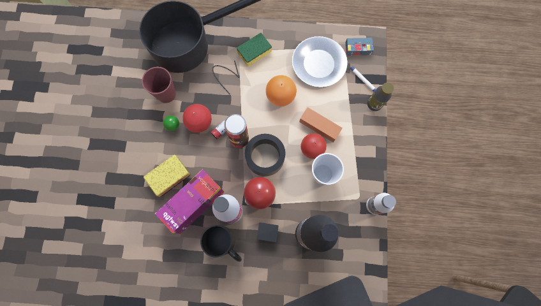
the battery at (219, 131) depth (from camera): 96.6 centimetres
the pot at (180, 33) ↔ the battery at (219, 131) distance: 33.1 centimetres
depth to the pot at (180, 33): 105.5 centimetres
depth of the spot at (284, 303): 89.3 centimetres
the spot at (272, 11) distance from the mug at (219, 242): 156.9 centimetres
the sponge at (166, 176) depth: 93.0 centimetres
